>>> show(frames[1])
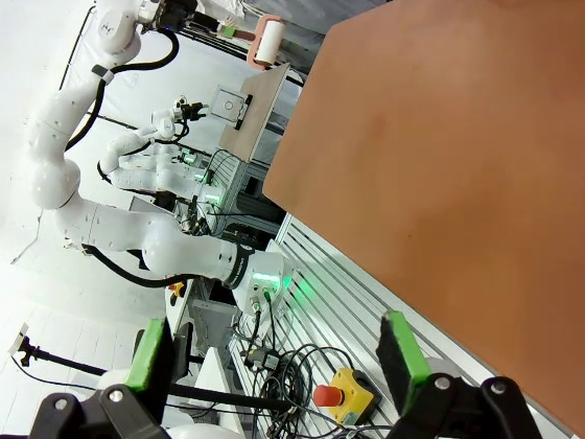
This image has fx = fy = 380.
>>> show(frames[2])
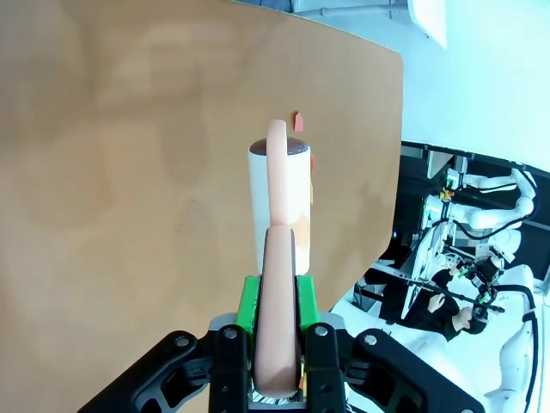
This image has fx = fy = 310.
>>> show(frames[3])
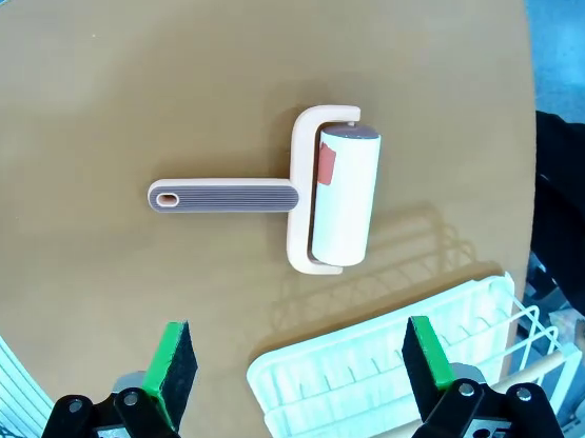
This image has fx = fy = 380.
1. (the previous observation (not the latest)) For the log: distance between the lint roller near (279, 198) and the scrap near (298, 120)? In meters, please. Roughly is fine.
0.3 meters
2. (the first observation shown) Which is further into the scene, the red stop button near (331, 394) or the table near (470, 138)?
the red stop button
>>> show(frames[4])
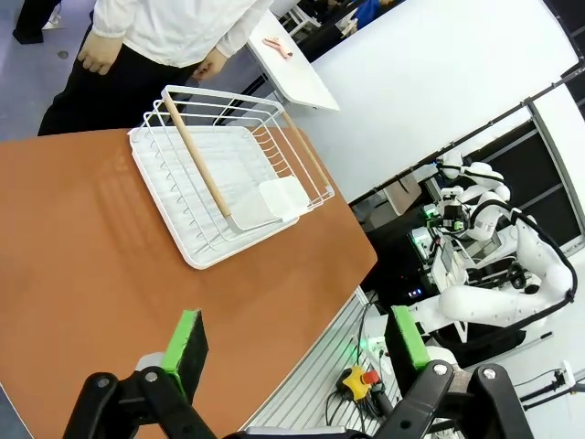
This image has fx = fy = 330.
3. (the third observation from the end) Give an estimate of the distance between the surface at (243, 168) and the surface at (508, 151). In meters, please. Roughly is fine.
1.3 meters
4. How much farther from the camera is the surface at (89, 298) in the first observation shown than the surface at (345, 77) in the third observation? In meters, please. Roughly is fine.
3.0 meters
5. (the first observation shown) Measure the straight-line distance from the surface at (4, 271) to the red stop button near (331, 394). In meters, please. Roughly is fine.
3.7 meters
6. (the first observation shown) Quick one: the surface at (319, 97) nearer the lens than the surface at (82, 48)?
yes
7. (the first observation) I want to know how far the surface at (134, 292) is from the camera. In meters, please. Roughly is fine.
3.7 meters
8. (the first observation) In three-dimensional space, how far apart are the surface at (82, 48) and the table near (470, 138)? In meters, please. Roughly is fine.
3.5 meters
